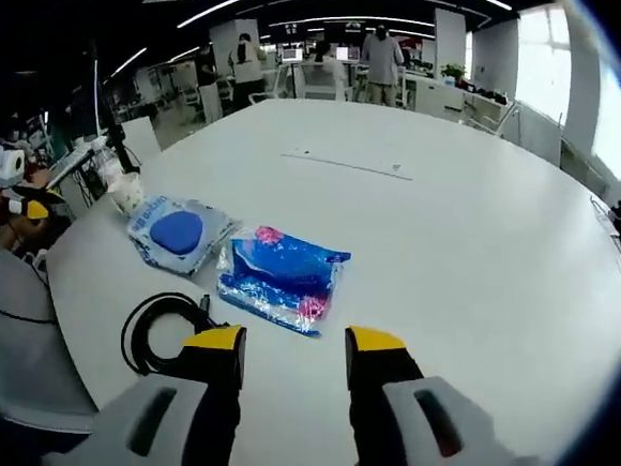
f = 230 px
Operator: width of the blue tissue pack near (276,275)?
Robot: 0.098 meters.
